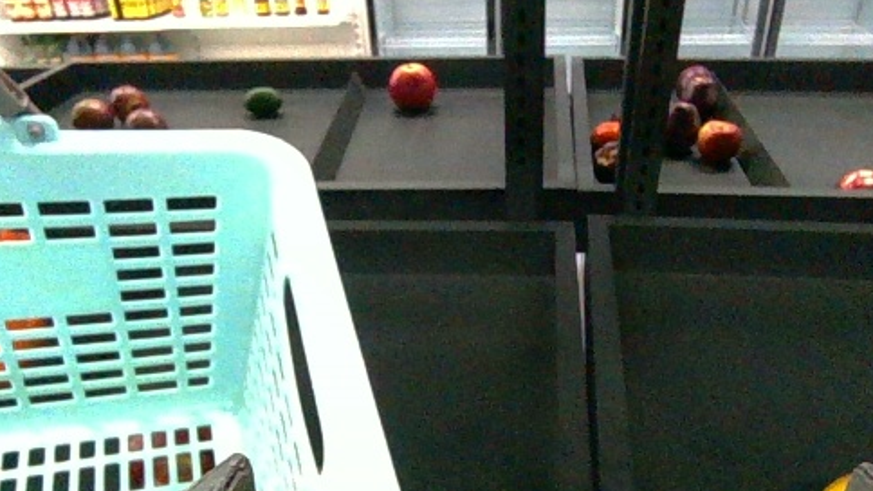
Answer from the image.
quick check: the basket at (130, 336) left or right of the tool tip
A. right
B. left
B
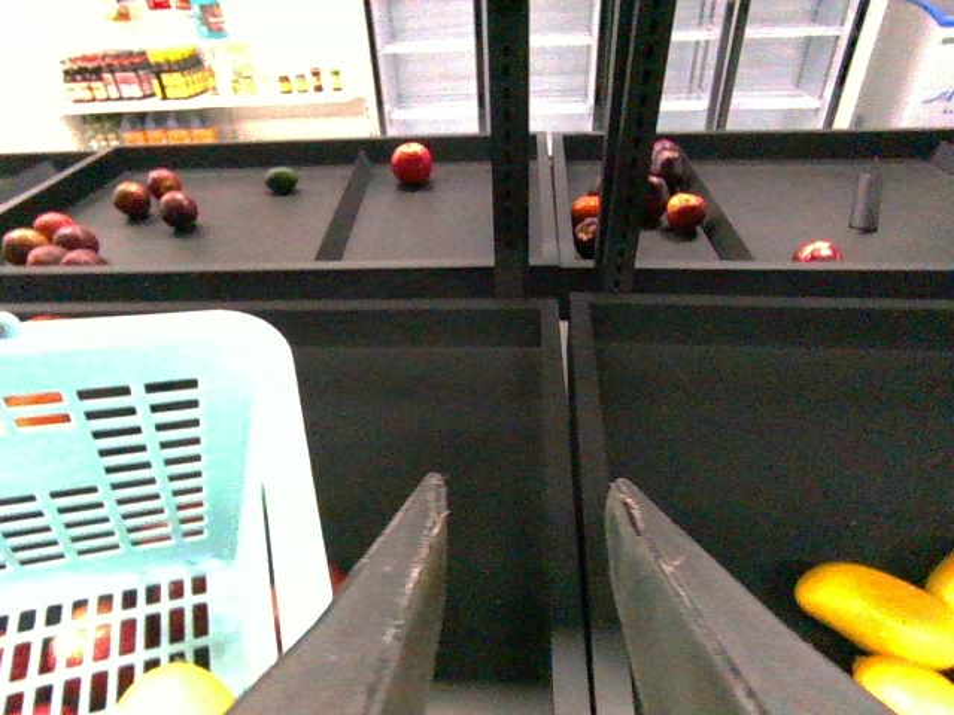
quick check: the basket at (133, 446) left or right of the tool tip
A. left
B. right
A
